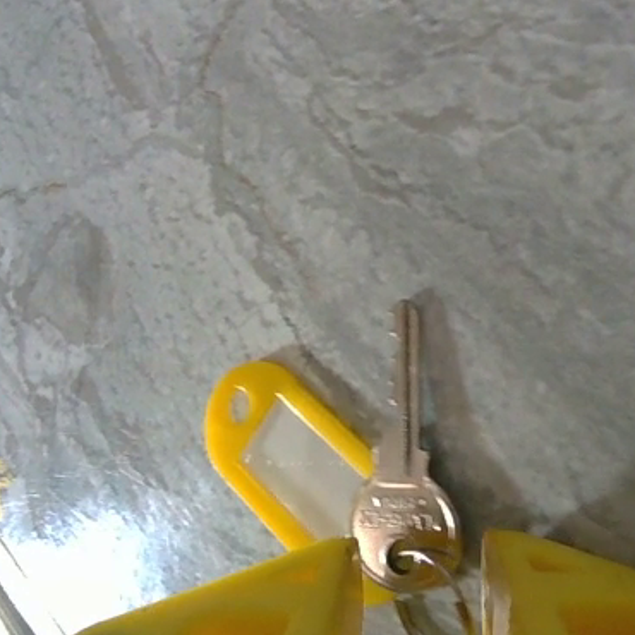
<question>If an outpainting tool extended the scene outward past the yellow plastic key tag at (285, 453), away from the silver key at (404, 510), which border would grow, right or left? Answer in JSON.</question>
<answer>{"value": "left"}</answer>
<question>Making a two-panel strip of the yellow plastic key tag at (285, 453) and the silver key at (404, 510) arranged as they are in the photo, which panel goes on the right, the yellow plastic key tag at (285, 453) or the silver key at (404, 510)? Answer in JSON.</question>
<answer>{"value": "the silver key"}</answer>
